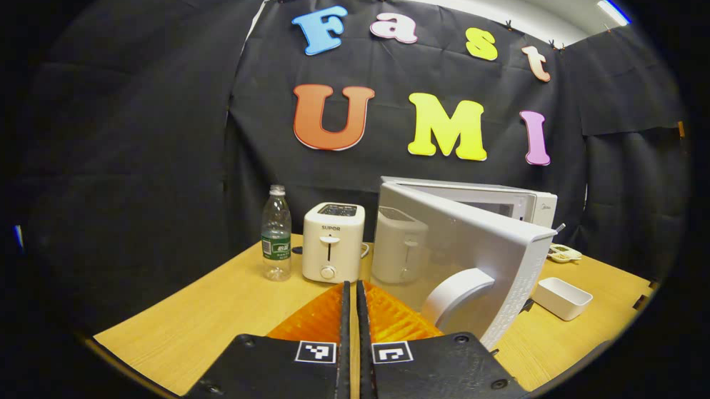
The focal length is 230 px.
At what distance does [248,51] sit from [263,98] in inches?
11.95

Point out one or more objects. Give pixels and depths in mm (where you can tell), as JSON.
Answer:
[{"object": "water bottle", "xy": [276, 233]}, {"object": "curved handle", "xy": [456, 290]}, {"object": "microwave door", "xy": [473, 258]}, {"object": "wooden table", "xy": [209, 322], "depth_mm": 233}, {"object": "toaster", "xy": [332, 240], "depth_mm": 405}]

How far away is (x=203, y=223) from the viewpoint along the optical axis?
666mm

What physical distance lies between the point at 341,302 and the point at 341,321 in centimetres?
2.2

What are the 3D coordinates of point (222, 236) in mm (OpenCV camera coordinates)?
(-499, 168, 750)

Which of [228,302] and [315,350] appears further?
[228,302]

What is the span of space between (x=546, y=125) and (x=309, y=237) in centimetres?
110.8

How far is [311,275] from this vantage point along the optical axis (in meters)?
0.424

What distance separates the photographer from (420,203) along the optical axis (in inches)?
8.94

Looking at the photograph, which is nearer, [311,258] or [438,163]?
[311,258]

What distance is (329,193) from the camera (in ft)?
2.528

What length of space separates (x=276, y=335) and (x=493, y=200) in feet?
1.413

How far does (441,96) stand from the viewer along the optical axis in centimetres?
76.0

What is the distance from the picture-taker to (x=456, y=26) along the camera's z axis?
711 millimetres

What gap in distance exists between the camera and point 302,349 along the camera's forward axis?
0.219 ft

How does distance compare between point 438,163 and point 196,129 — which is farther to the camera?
point 438,163

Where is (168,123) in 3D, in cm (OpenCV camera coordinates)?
(-57.1, -24.6, 48.5)

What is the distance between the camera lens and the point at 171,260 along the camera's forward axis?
0.542 meters
